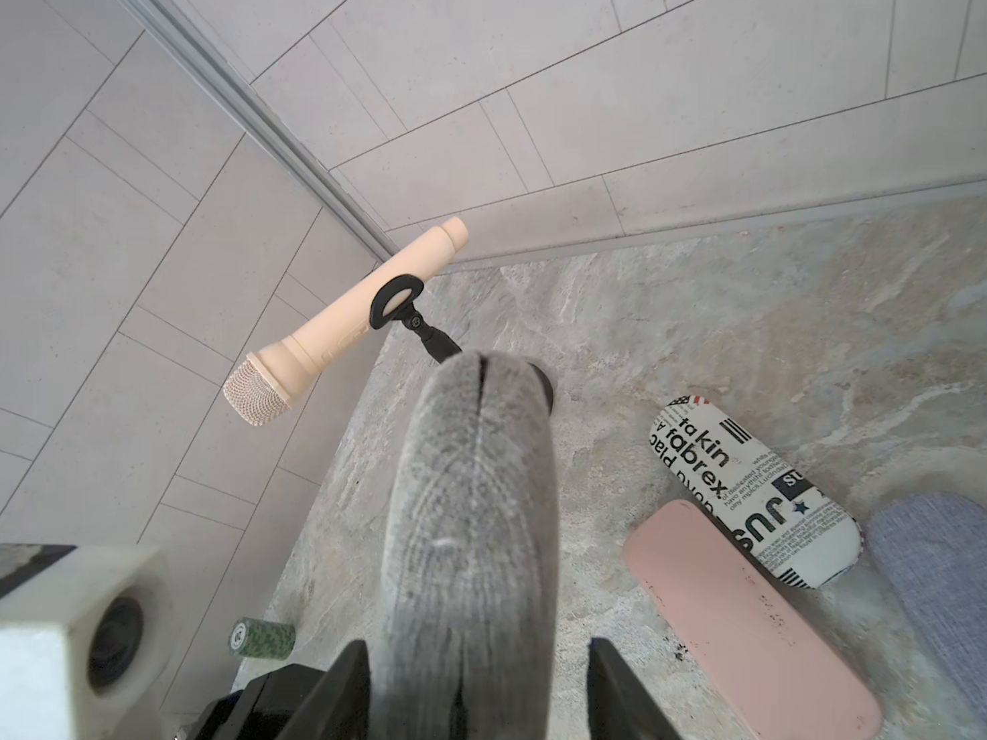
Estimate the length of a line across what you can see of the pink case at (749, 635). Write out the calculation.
Real size ≈ 6.9 cm
Endpoints: (705, 672), (789, 604)
Apparent size = sqrt((789 - 705)^2 + (672 - 604)^2) = 108 px
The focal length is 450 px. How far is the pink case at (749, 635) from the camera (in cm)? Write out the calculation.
Depth = focal length * real size / apparent size = 450 * 6.9 / 108 = 28.8 cm
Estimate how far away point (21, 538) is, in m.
0.51
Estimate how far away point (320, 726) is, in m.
0.07
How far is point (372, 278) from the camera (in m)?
0.38
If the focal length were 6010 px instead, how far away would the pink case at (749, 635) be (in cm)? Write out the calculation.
Depth = focal length * real size / apparent size = 6010 * 6.9 / 108 = 384.0 cm
